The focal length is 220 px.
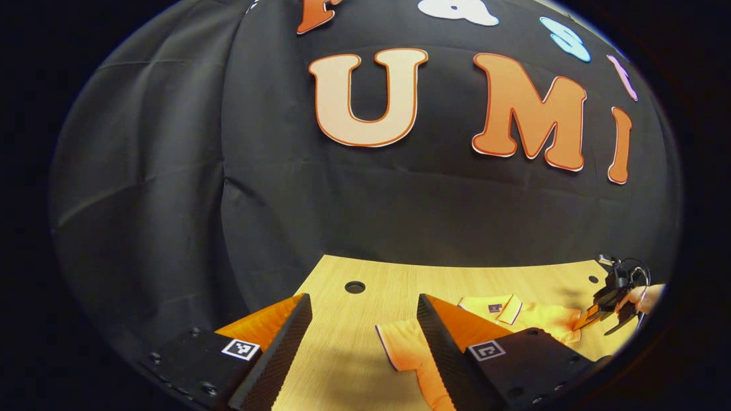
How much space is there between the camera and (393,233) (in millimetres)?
626

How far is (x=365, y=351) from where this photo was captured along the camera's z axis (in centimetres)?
32.0

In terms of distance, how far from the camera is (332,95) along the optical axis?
0.51 metres

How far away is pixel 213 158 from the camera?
49.7 cm

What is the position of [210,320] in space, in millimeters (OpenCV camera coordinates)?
(-511, 430, 459)

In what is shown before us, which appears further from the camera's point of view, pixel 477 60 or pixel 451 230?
pixel 451 230

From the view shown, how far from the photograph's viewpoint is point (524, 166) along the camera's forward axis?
44.7cm

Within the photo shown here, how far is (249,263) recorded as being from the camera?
62.5cm

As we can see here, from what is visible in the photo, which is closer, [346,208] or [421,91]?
[421,91]

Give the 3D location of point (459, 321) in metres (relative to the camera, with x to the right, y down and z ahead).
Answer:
(0.055, 0.076, 0.098)

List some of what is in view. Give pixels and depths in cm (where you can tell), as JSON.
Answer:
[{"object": "collar", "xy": [494, 307], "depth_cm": 40.1}, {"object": "tabletop", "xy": [355, 287], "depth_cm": 53.8}, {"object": "black cloth wall", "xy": [172, 196]}]

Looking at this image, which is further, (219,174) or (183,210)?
(219,174)

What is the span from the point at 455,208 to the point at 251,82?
2.435ft

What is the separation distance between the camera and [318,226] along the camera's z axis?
666 millimetres

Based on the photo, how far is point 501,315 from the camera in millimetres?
356

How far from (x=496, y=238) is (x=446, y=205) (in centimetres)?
21.1

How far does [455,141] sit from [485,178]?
134 mm

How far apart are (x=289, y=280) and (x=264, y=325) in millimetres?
674
